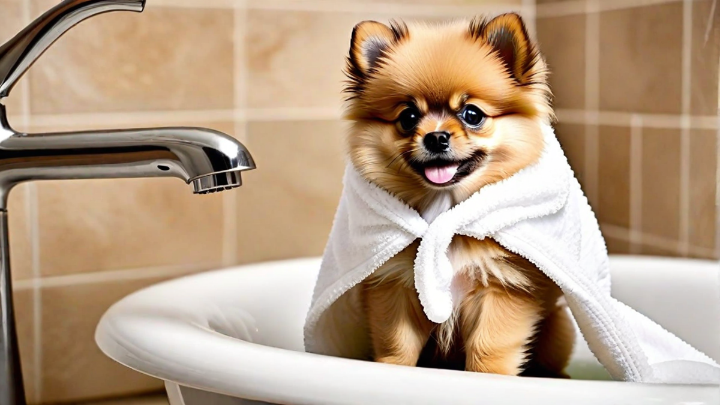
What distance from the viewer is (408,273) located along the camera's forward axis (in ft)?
1.86

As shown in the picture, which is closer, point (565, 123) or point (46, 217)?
point (46, 217)

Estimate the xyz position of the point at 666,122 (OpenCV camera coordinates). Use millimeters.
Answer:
(417, -109, 1045)

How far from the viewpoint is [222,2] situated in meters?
1.07

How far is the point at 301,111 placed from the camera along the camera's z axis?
1135 millimetres

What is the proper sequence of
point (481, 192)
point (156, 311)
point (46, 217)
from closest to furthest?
1. point (481, 192)
2. point (156, 311)
3. point (46, 217)

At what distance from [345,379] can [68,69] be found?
2.31 ft

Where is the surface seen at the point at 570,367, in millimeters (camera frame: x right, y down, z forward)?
(206, 162, 754)

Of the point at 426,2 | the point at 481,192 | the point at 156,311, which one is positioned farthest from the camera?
the point at 426,2

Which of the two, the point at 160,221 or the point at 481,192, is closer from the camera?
the point at 481,192

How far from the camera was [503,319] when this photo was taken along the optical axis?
55cm

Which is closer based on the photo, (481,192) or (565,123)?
(481,192)

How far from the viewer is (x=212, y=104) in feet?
3.53

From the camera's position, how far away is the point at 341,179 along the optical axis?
1.15 meters

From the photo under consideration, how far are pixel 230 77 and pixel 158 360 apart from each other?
633mm

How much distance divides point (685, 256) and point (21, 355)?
0.88m

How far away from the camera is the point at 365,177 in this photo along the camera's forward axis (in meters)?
0.58

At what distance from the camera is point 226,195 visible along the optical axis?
1.10 meters

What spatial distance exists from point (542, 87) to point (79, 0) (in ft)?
1.23

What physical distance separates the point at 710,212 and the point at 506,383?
373 millimetres

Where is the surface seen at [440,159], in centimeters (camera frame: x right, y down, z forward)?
(5, -3, 52)

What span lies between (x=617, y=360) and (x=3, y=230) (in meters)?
0.54

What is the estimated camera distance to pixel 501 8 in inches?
49.4
